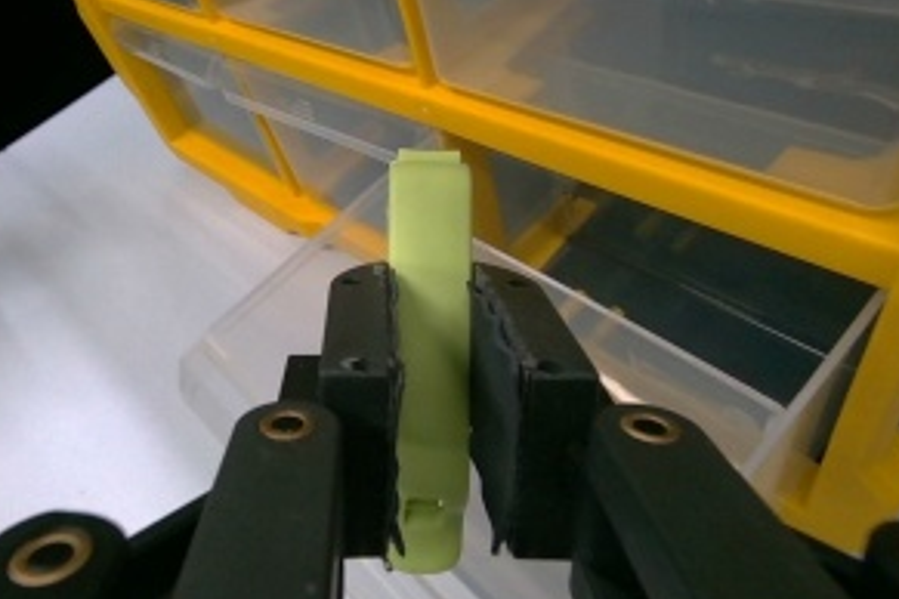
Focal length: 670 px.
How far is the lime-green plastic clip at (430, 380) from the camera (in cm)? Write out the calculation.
Real size ≈ 5.8 cm
Opposite edges: (430, 152), (430, 572)
Size in the image = 572 - 152 = 420 px
Depth = focal length * real size / size in the image = 670 * 5.8 / 420 = 9.3 cm
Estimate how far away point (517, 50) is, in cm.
15.7
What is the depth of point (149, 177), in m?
0.436
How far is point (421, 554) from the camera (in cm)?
9.0
